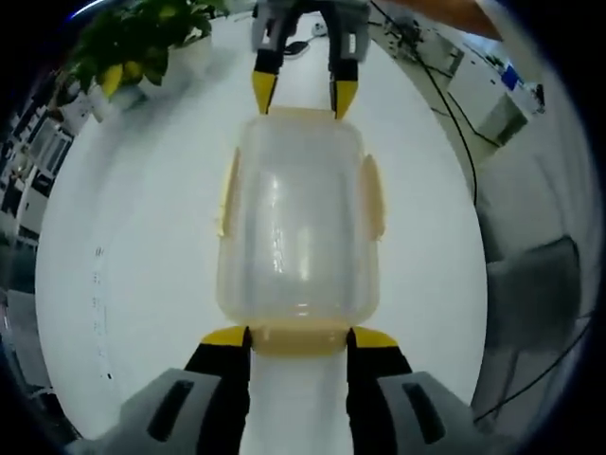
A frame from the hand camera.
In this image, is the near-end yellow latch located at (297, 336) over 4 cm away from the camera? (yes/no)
yes
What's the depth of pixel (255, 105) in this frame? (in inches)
Roughly 10.6 in from the viewpoint.
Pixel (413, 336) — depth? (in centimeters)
17.8 cm from the camera.
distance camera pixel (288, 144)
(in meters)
It's about 0.177 m away.
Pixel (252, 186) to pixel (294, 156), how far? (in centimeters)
The distance is about 4.8 cm.
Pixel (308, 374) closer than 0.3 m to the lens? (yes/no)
yes
